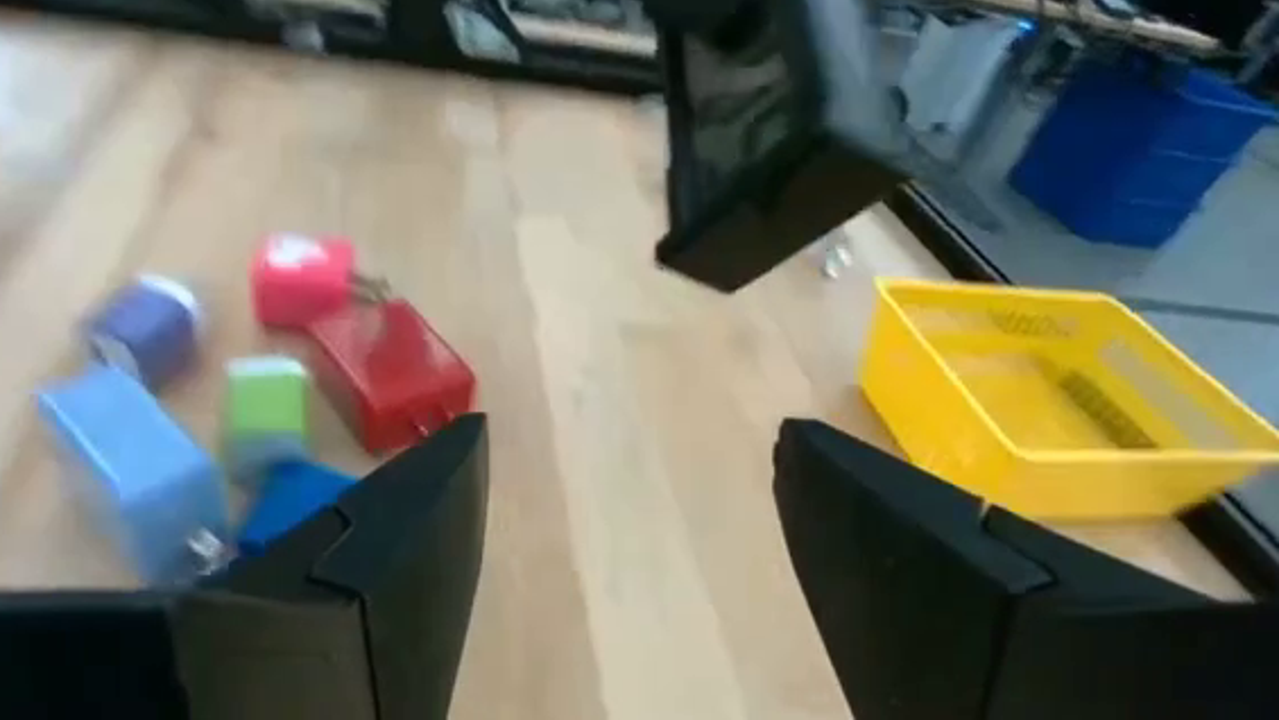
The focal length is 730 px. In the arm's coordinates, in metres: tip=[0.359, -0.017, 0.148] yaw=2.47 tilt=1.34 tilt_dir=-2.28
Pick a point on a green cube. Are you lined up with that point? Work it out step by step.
Green cube: pixel (265, 397)
Going straight down, the gripper lands: below the picture
Gap right in the picture ≈ -0.097 m
Gap up in the picture ≈ 0.117 m
Picture right, in the arm's axes = (cos(yaw), sin(yaw)) = (cos(2.47), sin(2.47)) = (-0.783, 0.622)
Picture up, in the arm's axes = (-sin(yaw), cos(yaw)) = (-0.622, -0.783)
Move = gap right * picture right + gap up * picture up = -0.097 * (-0.783, 0.622) + 0.117 * (-0.622, -0.783) = (0.003, -0.152) m
Target = tip + move = (0.359, -0.017) + (0.003, -0.152) = (0.362, -0.169) m
Distance to move = sqrt(0.003^2 + (-0.152)^2) = 0.152 m
Lined up (within 0.02 m)? 0.152 >= 0.02, so no
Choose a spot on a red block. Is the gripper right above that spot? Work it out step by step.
Red block: pixel (397, 376)
Going straight down, the gripper lands: below the picture
Gap right in the picture ≈ -0.055 m
Gap up in the picture ≈ 0.140 m
Picture right, in the arm's axes = (cos(yaw), sin(yaw)) = (cos(2.47), sin(2.47)) = (-0.783, 0.622)
Picture up, in the arm's axes = (-sin(yaw), cos(yaw)) = (-0.622, -0.783)
Move = gap right * picture right + gap up * picture up = -0.055 * (-0.783, 0.622) + 0.140 * (-0.622, -0.783) = (-0.044, -0.144) m
Target = tip + move = (0.359, -0.017) + (-0.044, -0.144) = (0.315, -0.161) m
Distance to move = sqrt((-0.044)^2 + (-0.144)^2) = 0.151 m
Lined up (within 0.02 m)? 0.151 >= 0.02, so no
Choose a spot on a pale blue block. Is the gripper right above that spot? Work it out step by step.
Pale blue block: pixel (134, 460)
Going straight down, the gripper lands: below the picture
Gap right in the picture ≈ -0.119 m
Gap up in the picture ≈ 0.070 m
Picture right, in the arm's axes = (cos(yaw), sin(yaw)) = (cos(2.47), sin(2.47)) = (-0.783, 0.622)
Picture up, in the arm's axes = (-sin(yaw), cos(yaw)) = (-0.622, -0.783)
Move = gap right * picture right + gap up * picture up = -0.119 * (-0.783, 0.622) + 0.070 * (-0.622, -0.783) = (0.050, -0.129) m
Target = tip + move = (0.359, -0.017) + (0.050, -0.129) = (0.409, -0.146) m
Distance to move = sqrt(0.050^2 + (-0.129)^2) = 0.138 m
Lined up (within 0.02 m)? 0.138 >= 0.02, so no
